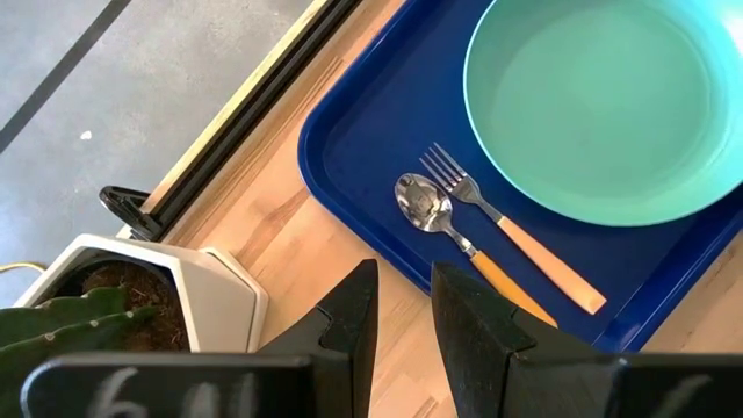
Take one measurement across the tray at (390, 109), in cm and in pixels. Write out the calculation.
Real size ≈ 35.1 cm
Opposite edges: (350, 66), (674, 306)
Size in pixels = √((674 − 350)² + (306 − 66)²) = 403 px
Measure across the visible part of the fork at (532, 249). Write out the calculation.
Real size ≈ 20.7 cm
Opposite edges: (426, 152), (597, 309)
Size in pixels = √((597 − 426)² + (309 − 152)²) = 232 px
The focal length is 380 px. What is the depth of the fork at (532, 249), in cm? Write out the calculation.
Depth = focal length × real size / size in pixels = 380 × 20.7 / 232 = 33.9 cm
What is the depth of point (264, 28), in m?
1.39
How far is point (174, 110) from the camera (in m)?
1.40
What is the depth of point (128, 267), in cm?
26.5
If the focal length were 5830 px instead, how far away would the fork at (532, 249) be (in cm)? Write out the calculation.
Depth = focal length × real size / size in pixels = 5830 × 20.7 / 232 = 520.2 cm
